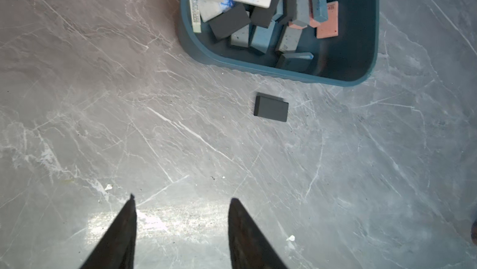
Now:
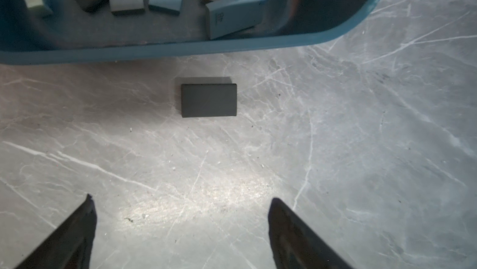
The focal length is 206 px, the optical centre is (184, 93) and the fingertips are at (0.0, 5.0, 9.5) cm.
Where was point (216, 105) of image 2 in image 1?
[276, 112]
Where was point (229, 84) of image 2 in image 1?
[284, 102]
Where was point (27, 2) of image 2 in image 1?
[193, 29]
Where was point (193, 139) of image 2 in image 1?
[257, 131]
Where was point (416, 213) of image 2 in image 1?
[375, 209]
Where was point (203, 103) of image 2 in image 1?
[269, 109]
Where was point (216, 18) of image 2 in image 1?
[286, 62]
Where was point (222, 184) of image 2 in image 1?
[270, 165]
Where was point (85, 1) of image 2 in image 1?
[221, 35]
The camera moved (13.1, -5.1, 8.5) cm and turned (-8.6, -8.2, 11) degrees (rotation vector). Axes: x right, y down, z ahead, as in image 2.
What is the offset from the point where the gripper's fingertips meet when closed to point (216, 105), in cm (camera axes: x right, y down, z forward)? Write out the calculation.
Same point in image 1: (276, 112)
Lens distortion: small
With the camera's turn undone = (276, 112) rotated by (8.6, 8.2, -11) degrees = (313, 59)
Parallax in x = 313 - 216 = 97 px
Pixels from centre = 313 - 184 = 129 px
Depth = (focal length · move right - pixels from centre · move ahead) / parallax = (206 · 13.1 - 129 · 8.5) / 97 = (2698.6 - 1096.5) / 97 = 1602.1 / 97 = 16.5 cm
Right of the camera = (x - centre x) · depth / focal length = (216 - 184) · 16.5 / 206 = 2.6 cm
Down from the camera = (y - centre y) · depth / focal length = (105 - 93) · 16.5 / 206 = 1.0 cm
Offset = (right, down, depth) - fingertips = (2.6, 1.0, 16.5) - (0.0, 5.0, 9.5) = (2.6, -4.0, 7.0) cm
Between the fingers? no
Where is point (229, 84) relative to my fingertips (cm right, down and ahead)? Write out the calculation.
Same point in image 1: (284, 102)
Lens distortion: small
With the camera's turn undone = (284, 102) rotated by (8.6, 8.2, -11) degrees = (322, 46)
Parallax in x = 322 - 229 = 93 px
Pixels from centre = 322 - 184 = 138 px
Depth = (focal length · move right - pixels from centre · move ahead) / parallax = (206 · 13.1 - 138 · 8.5) / 93 = (2698.6 - 1173) / 93 = 1525.6 / 93 = 16.4 cm
Right of the camera = (x - centre x) · depth / focal length = (229 - 184) · 16.4 / 206 = 3.6 cm
Down from the camera = (y - centre y) · depth / focal length = (84 - 93) · 16.4 / 206 = -0.7 cm
Offset = (right, down, depth) - fingertips = (3.6, -0.7, 16.4) - (0.0, 5.0, 9.5) = (3.6, -5.7, 6.9) cm
Between the fingers? no
